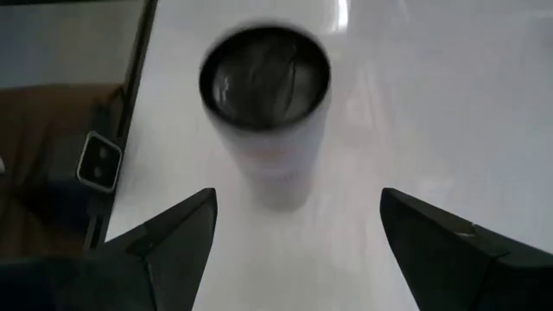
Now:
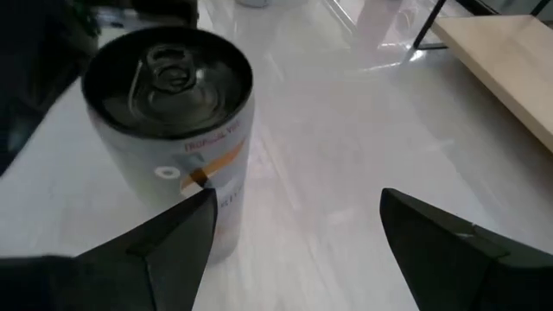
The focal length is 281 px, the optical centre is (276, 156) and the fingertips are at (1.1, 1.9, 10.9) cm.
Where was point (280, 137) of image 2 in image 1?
[388, 90]
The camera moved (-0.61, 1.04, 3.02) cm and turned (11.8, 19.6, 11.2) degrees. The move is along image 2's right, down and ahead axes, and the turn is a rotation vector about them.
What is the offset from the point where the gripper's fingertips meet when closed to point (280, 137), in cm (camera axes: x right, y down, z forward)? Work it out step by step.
Match in image 1: (388, 90)
Lens distortion: small
Without the rotation = (388, 90) rotated by (-11.8, -19.6, -11.2) degrees = (277, 142)
Disparity in y = 142 - 137 = 5 px, too small to triangulate
Depth ≈ 28.3 cm
Right of the camera = (x - centre x) · depth / focal length = (280 - 276) · 28.3 / 281 = 0.4 cm
Down from the camera = (y - centre y) · depth / focal length = (137 - 156) · 28.3 / 281 = -1.9 cm
From the fingertips = (right, down, depth) - fingertips = (0.4, -1.9, 28.3) - (1.1, 1.9, 10.9) = (-0.7, -3.8, 17.4) cm
If I closed now, would that point be between the fingertips? no
